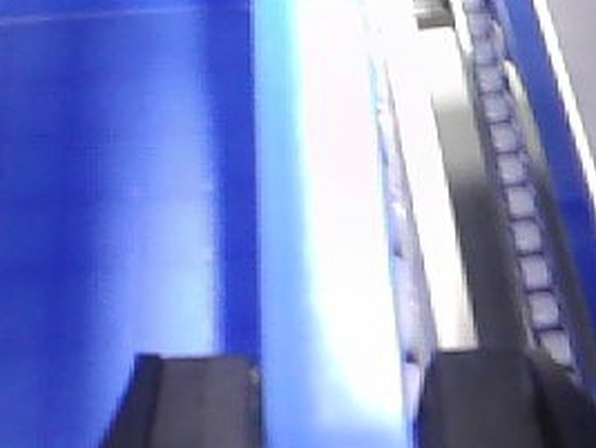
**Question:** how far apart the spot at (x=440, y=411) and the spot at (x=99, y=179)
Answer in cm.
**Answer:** Roughly 21.6 cm.

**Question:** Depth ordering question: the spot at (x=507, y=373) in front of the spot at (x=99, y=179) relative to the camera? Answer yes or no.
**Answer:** Yes.

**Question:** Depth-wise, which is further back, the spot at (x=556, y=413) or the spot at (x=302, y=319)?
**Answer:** The spot at (x=302, y=319).

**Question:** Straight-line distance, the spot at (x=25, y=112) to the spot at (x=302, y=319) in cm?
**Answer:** Roughly 21.1 cm.

